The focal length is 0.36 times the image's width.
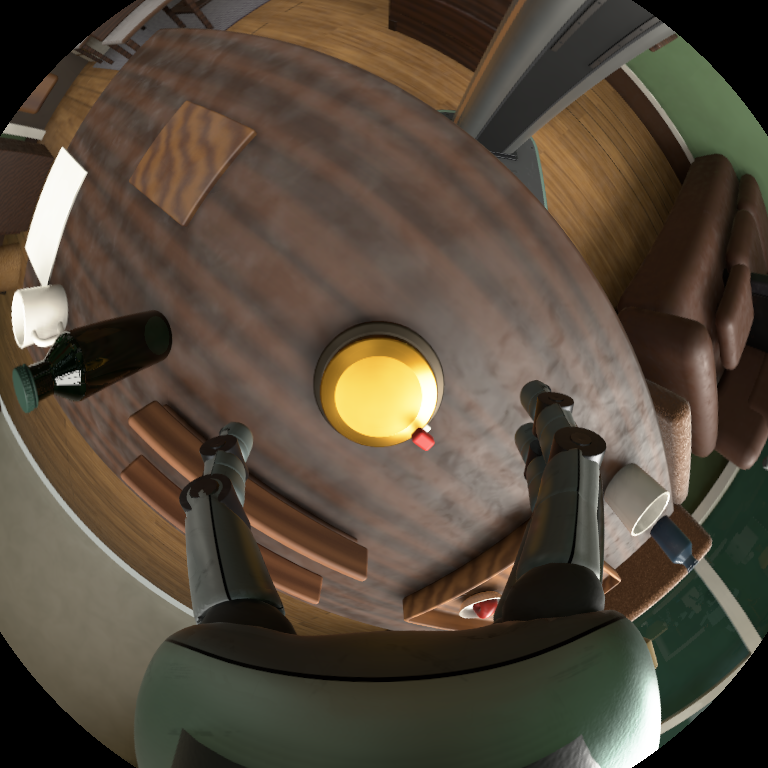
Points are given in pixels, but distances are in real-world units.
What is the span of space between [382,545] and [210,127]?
549 millimetres

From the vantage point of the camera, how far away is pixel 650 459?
312 millimetres

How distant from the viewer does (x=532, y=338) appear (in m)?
0.24

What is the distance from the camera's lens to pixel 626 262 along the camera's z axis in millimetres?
900

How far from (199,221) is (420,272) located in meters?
0.23

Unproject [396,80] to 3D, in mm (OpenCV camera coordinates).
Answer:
(53, -1275, 646)

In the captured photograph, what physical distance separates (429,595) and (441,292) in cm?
44.6

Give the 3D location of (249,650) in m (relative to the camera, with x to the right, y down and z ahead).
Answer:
(-0.019, 0.037, 0.022)

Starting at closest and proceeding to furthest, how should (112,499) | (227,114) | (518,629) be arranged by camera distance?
(518,629) → (227,114) → (112,499)

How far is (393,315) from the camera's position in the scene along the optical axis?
9.29 inches

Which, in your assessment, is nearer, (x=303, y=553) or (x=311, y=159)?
(x=311, y=159)

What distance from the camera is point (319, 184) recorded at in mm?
194

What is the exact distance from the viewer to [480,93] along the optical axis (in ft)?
1.05

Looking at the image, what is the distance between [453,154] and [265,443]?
1.143 ft

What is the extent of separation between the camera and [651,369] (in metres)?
0.68

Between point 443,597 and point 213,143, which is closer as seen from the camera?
point 213,143

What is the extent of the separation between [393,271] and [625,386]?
32.6cm

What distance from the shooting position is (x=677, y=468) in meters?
0.54

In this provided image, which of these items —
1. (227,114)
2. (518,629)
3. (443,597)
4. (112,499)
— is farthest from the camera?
(112,499)

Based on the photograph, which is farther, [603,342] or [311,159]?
[603,342]

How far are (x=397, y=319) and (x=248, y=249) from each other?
15.4 centimetres

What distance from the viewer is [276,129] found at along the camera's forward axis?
169 millimetres

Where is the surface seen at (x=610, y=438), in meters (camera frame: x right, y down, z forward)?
(0.317, 0.076, 0.289)
